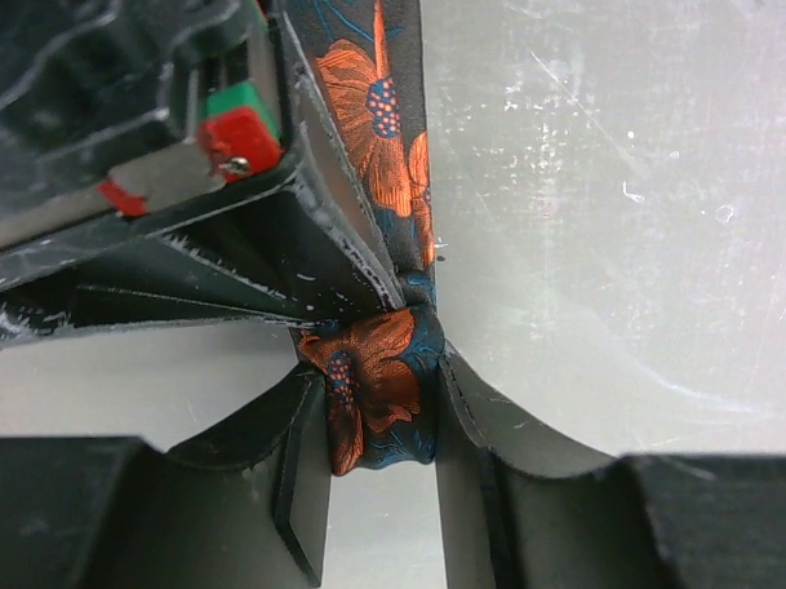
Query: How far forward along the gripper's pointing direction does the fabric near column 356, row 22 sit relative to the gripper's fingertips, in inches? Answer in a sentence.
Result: Depth-wise, along the approach, the fabric near column 356, row 22 lies in front of the fingers by 1.5 inches.
